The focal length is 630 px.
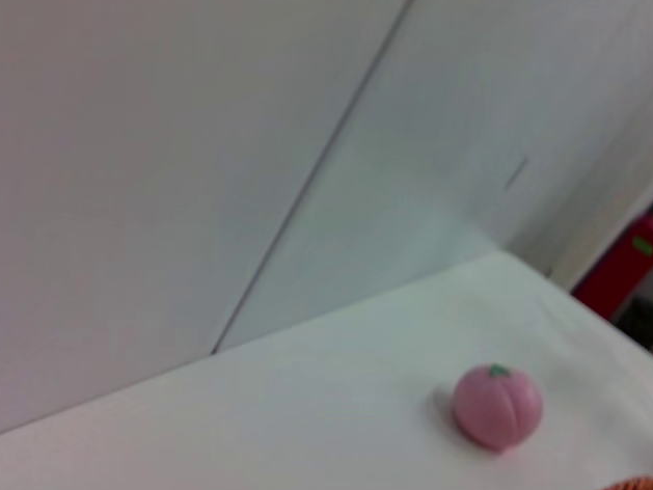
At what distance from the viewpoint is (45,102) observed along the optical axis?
0.24 m

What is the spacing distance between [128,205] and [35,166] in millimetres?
59

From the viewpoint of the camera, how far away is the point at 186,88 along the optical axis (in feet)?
0.95

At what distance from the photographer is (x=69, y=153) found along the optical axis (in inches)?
10.47

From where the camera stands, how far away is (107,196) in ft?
0.98

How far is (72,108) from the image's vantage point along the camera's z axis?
9.96 inches

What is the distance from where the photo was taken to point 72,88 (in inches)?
9.73

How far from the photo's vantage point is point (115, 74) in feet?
0.84

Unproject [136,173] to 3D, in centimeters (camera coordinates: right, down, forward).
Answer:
(-9.0, -3.4, 30.1)

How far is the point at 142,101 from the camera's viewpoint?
0.904ft

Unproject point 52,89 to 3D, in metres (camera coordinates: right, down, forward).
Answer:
(-0.104, -0.059, 0.242)

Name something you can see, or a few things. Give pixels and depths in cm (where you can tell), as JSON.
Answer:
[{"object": "peach", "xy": [498, 408], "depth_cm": 58.2}, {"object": "table", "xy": [305, 412]}]

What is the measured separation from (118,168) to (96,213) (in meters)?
0.03
